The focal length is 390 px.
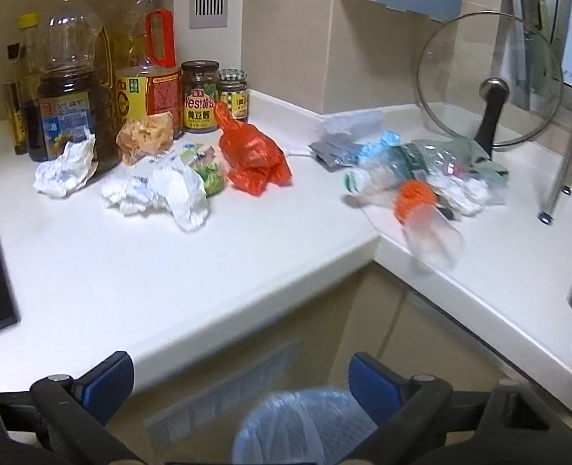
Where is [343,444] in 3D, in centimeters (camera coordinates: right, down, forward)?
(9.8, 32.8, 55.0)

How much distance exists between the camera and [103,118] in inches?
19.31

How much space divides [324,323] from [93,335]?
324 mm

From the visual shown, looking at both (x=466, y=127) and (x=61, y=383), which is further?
(x=466, y=127)

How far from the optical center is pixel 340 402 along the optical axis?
536 mm

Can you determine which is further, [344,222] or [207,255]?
[344,222]

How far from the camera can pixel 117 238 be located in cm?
40.2

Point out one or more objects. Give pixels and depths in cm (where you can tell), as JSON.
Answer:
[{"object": "white corner counter", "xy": [126, 287], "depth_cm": 34.2}, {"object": "clear cup", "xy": [431, 237]}, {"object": "blue liner", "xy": [299, 429], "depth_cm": 53.7}, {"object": "red plastic bag", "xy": [254, 158], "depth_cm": 50.0}]

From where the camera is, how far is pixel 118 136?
51.5cm

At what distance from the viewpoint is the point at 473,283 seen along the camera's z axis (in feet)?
1.31

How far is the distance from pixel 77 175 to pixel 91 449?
1.601 ft

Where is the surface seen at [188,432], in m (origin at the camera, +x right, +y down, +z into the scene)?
(-0.117, 0.248, 0.435)

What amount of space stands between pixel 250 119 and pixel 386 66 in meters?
0.28

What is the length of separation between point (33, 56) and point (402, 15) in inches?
24.84

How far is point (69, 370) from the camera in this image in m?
0.26

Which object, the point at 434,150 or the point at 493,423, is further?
the point at 434,150

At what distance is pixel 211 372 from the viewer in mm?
400

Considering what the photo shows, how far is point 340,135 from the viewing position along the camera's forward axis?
583 millimetres
